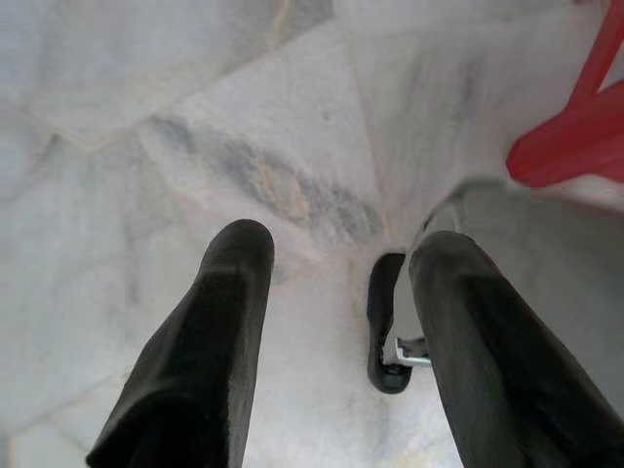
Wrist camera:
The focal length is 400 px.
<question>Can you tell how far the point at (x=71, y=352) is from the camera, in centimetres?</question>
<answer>It's about 57.1cm away.</answer>
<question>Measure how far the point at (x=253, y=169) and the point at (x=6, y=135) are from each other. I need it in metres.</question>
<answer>About 0.386m.</answer>
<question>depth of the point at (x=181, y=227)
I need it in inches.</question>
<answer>Looks like 22.7in.</answer>
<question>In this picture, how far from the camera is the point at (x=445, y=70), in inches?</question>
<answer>Around 22.8in.</answer>
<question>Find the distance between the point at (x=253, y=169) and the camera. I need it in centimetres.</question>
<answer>It's roughly 57.9cm from the lens.</answer>
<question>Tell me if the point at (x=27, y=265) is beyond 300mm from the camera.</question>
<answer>Yes</answer>
